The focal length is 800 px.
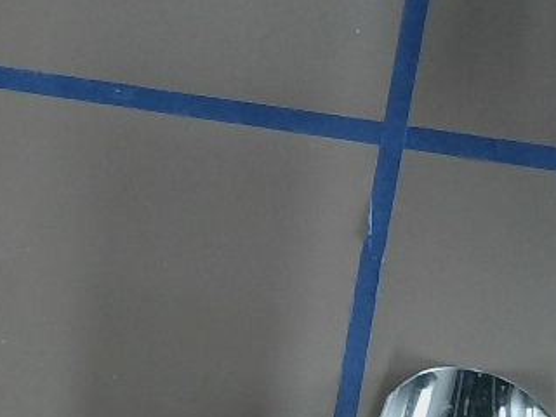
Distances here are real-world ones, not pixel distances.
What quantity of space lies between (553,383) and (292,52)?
180 millimetres

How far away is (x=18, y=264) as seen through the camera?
1.196ft

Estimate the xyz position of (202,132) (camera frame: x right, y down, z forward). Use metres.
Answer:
(-0.033, -0.033, 0.358)

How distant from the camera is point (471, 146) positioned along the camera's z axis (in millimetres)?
344

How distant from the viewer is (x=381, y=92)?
350mm

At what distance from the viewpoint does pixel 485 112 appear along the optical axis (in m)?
0.344

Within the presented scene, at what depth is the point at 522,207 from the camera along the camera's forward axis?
34.0 centimetres

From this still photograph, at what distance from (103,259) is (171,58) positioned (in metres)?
0.094

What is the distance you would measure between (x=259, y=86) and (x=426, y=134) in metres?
0.075

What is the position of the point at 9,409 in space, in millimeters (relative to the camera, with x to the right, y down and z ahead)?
(-122, 91, 361)

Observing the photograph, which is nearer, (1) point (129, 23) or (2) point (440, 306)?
(2) point (440, 306)

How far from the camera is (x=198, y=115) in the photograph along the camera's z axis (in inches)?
14.13

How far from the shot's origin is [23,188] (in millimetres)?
366

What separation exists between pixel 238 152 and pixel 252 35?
0.051 metres

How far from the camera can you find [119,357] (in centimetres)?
35.6

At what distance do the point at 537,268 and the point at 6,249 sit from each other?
0.770 feet

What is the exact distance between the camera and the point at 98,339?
0.358m

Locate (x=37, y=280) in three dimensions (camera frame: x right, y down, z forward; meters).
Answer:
(-0.108, 0.033, 0.363)

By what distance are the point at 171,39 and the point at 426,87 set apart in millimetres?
113

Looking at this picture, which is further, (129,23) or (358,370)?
(129,23)
